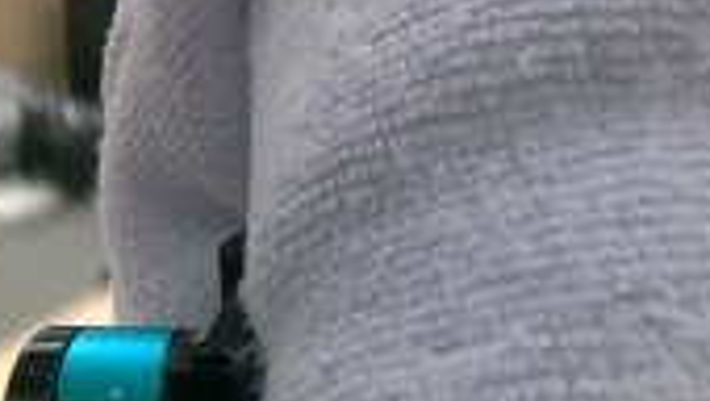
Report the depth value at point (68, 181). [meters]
Approximately 2.417 m.
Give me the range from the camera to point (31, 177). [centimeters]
Point (31, 177) sits about 245.6 cm away.
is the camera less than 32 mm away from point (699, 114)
no
